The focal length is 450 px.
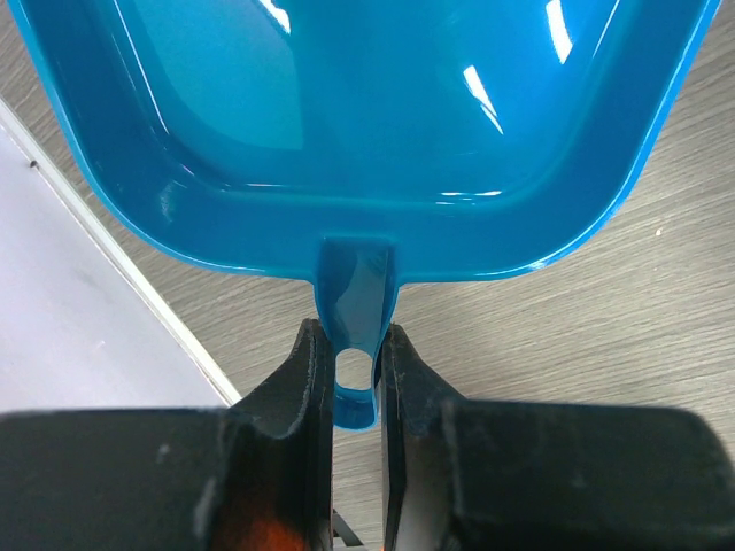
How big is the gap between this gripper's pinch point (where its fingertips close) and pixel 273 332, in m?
0.142

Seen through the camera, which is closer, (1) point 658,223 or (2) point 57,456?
(2) point 57,456

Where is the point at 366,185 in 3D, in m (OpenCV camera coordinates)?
(0.000, -0.024, 0.116)

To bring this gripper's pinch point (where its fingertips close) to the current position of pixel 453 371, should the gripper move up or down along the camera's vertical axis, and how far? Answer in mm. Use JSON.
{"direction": "down", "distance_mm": 36}

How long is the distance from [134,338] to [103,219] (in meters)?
0.096

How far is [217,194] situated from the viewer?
11.6 centimetres

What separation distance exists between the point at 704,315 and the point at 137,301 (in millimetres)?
347

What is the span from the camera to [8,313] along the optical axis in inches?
10.43

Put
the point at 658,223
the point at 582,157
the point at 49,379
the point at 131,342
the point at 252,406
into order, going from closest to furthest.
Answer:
the point at 252,406 → the point at 582,157 → the point at 658,223 → the point at 49,379 → the point at 131,342

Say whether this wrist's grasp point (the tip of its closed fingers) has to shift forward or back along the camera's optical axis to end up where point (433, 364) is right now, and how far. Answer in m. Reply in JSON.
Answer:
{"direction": "forward", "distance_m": 0.114}

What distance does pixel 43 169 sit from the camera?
0.261 meters

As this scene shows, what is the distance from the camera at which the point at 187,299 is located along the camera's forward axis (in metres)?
0.283

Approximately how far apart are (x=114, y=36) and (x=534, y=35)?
3.54 inches

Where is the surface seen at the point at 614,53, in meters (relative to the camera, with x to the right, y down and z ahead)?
(0.050, -0.046, 0.091)

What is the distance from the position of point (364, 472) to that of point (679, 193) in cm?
26.0

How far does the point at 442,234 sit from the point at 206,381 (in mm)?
285

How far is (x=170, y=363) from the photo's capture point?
335 mm

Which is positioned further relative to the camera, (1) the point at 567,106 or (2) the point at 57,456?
(1) the point at 567,106

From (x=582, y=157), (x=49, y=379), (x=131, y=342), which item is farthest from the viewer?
(x=131, y=342)

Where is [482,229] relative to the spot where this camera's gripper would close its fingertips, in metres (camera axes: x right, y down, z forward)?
(0.031, -0.030, -0.039)

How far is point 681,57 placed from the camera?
3.05 inches

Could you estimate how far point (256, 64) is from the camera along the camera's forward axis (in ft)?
0.331

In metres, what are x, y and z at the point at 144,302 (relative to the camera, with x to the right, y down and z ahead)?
(-0.165, 0.018, 0.329)

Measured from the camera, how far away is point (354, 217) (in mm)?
115

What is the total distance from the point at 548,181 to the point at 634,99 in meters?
0.025

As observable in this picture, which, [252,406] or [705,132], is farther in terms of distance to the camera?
[705,132]

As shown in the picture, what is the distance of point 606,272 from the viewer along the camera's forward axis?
213 mm
